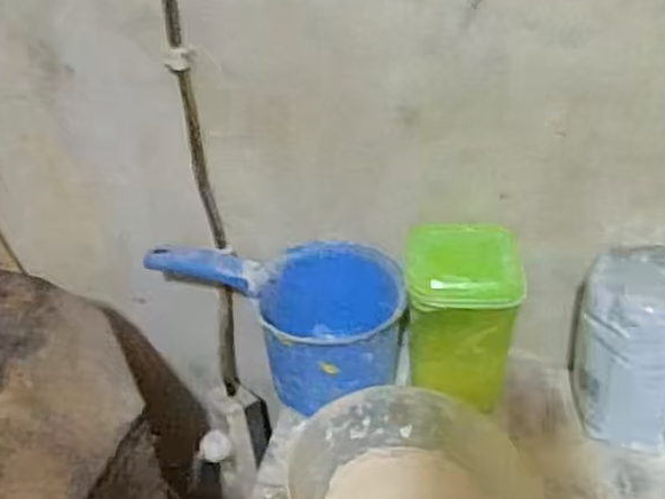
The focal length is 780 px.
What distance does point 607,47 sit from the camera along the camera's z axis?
0.586 metres

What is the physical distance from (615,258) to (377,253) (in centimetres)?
21.3

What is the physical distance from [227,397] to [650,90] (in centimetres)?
52.7

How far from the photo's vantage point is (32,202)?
2.615ft

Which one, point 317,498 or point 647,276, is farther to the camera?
point 647,276

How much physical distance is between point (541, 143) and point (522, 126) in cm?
2.3

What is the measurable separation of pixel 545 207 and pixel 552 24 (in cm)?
16.3

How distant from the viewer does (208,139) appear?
2.321ft

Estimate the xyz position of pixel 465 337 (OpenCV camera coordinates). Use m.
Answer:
(0.113, 0.074, 0.664)

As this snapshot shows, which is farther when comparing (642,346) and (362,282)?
(362,282)

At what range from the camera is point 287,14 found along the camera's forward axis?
0.628 metres

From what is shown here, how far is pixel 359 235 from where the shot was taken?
73.2 centimetres

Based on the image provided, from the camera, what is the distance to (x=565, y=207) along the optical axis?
67.5 cm

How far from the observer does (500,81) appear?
2.038 ft

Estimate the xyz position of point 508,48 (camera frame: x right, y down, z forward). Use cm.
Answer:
(13.6, -15.5, 60.3)

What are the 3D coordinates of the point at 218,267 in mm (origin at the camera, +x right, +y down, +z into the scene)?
(-106, 16, 719)

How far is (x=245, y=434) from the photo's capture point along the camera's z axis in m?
0.857

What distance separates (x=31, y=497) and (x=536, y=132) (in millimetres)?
480

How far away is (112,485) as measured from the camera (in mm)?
639

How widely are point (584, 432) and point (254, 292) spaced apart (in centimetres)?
32.6
